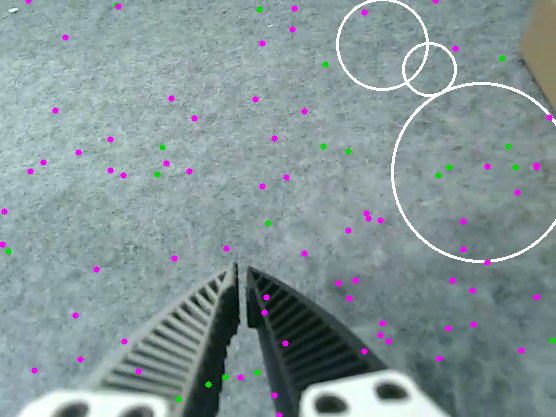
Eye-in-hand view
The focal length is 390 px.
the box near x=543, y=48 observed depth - 20.9cm.
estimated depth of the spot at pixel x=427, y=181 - 19.9cm.
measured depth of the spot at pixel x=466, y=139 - 20.9cm.
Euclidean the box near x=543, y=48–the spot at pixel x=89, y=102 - 28.8cm.
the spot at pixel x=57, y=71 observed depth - 31.1cm.
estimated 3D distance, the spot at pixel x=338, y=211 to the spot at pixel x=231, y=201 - 5.8cm.
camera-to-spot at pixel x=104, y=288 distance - 20.1cm.
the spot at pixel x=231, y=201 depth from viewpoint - 21.3cm.
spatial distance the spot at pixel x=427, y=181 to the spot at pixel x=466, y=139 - 3.5cm.
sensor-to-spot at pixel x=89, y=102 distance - 28.3cm.
